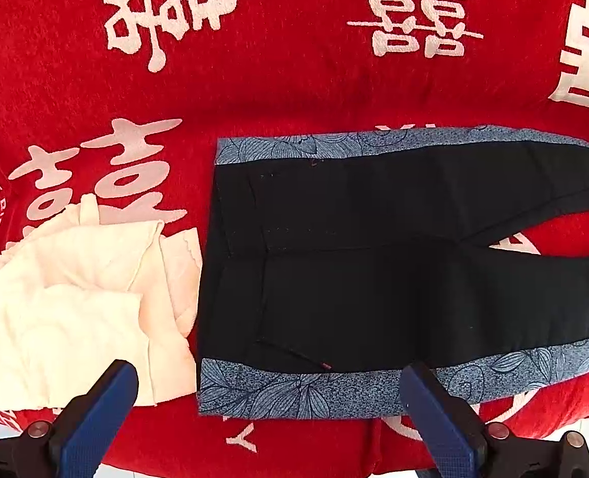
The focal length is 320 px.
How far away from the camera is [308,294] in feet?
1.068

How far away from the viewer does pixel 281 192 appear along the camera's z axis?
0.393m

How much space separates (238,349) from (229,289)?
0.065 metres

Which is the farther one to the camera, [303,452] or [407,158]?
[407,158]

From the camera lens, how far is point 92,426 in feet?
0.219

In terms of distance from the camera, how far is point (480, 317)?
0.286 m

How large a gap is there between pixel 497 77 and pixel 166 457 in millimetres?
694

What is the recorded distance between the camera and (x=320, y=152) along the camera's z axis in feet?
1.397

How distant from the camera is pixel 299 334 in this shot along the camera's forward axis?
12.13 inches

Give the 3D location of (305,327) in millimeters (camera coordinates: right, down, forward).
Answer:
(12, 89, 311)

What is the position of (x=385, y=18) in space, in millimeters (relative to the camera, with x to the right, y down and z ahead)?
(126, -294, 329)

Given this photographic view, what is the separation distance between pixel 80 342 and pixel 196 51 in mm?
408

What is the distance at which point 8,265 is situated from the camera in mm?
355

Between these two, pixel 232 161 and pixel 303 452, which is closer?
pixel 303 452

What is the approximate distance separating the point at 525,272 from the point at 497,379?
0.412 ft

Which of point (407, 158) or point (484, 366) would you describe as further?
point (407, 158)

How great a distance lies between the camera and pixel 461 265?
0.309 m

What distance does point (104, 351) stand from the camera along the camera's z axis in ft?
0.996

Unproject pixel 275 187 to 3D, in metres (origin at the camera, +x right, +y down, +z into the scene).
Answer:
(-0.024, -0.065, 0.395)

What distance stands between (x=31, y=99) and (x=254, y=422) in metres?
0.573

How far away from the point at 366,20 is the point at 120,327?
491mm
